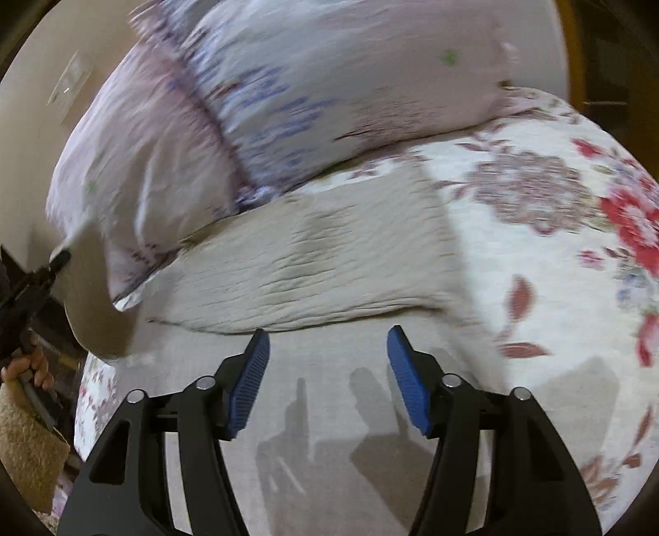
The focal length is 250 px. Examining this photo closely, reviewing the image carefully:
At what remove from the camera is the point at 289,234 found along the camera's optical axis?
27.4 centimetres

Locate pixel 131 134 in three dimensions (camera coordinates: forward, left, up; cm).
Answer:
(23.2, 27.5, 18.6)

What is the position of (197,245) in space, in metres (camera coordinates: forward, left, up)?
(0.345, 0.199, 0.035)

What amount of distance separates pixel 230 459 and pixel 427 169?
0.341 meters

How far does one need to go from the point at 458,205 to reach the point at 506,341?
0.127 meters

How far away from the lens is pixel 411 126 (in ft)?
0.880

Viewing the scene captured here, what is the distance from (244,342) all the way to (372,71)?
31.3 centimetres

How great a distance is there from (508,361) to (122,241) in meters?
0.520

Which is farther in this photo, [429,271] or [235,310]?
[235,310]

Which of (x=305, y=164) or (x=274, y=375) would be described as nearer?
(x=274, y=375)

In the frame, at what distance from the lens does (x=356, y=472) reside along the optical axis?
0.126m

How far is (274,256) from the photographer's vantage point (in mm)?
265

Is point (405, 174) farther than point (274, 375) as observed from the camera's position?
Yes

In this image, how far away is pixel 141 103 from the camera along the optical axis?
0.715 ft

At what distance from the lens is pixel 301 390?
17.6 centimetres

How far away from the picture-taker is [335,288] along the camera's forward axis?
21.3 centimetres

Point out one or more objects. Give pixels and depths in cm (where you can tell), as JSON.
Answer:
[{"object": "tan rug", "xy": [24, 445]}, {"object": "beige crinkled garment", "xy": [329, 264], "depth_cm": 23.0}, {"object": "pale lilac pillow", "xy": [288, 103], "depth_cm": 24.9}, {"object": "floral bedspread", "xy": [555, 268]}]

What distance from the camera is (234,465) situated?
0.511ft
